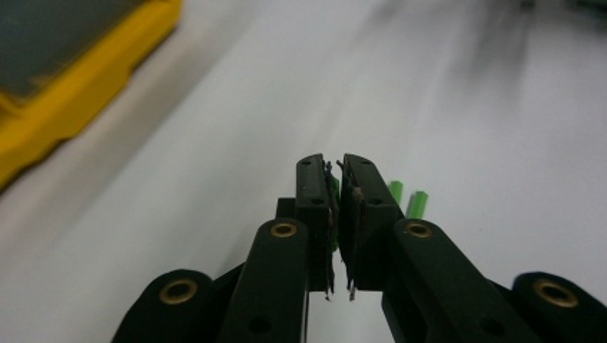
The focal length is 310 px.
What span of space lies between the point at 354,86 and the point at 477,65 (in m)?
0.100

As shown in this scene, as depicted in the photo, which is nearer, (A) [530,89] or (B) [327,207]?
(B) [327,207]

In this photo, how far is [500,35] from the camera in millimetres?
255

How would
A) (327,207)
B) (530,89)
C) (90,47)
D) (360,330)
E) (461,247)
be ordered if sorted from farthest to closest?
(530,89)
(90,47)
(461,247)
(360,330)
(327,207)

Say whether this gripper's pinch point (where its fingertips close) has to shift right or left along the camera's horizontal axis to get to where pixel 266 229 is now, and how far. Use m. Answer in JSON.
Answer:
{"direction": "left", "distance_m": 0.018}

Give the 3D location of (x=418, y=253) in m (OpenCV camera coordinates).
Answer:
(0.024, 0.017, 0.063)

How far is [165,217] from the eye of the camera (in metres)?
0.166

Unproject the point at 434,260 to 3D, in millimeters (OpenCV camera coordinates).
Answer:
(26, 18, 61)

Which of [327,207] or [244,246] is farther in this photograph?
[244,246]

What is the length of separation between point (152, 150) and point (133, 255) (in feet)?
0.208

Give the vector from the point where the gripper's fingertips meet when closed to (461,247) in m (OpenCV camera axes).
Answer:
(0.074, 0.033, 0.050)

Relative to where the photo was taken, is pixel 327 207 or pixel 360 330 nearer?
pixel 327 207

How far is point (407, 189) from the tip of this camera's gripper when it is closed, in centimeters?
8.3

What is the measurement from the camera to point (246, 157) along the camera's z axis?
0.187 metres

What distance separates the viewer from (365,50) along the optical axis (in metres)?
0.239

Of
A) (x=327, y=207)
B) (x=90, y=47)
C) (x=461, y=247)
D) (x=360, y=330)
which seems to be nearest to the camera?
(x=327, y=207)

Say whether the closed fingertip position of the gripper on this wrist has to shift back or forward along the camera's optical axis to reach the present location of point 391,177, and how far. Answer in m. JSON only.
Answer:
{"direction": "forward", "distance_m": 0.070}

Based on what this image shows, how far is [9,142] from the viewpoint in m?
0.160

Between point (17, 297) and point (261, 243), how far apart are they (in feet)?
0.498

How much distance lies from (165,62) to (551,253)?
272 millimetres

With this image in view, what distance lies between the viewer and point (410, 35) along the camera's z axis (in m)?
0.250

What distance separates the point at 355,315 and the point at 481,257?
7.4cm

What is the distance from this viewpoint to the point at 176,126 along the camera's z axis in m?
0.197

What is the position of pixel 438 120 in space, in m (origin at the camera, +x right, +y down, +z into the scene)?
(0.090, -0.034, 0.207)

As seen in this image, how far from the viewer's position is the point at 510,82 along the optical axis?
8.97 inches

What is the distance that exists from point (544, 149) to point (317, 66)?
16.1 centimetres

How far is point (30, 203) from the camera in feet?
0.549
